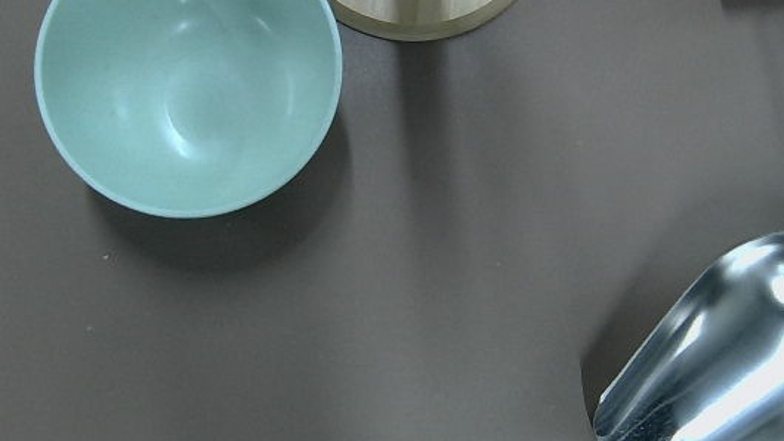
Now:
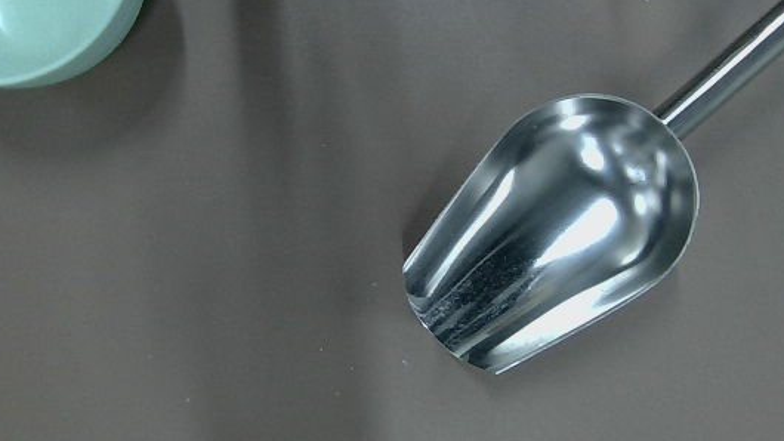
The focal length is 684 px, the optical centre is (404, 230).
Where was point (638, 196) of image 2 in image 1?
out of view
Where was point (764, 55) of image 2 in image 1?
out of view
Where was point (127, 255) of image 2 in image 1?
[293, 379]
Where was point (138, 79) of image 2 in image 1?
[302, 194]
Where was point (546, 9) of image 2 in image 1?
[716, 130]
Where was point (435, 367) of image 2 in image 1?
out of view
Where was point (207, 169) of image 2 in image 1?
[377, 289]
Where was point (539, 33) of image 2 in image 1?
[710, 153]
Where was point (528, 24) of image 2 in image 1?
[700, 144]
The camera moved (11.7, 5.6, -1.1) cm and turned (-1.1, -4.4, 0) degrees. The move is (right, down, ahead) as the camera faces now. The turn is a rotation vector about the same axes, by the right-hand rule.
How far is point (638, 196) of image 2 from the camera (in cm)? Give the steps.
Match in image 1: out of view, so can't triangulate
Depth ~ 32.1 cm
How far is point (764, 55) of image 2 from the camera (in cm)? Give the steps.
Match in image 1: out of view, so can't triangulate
Depth ~ 30.6 cm
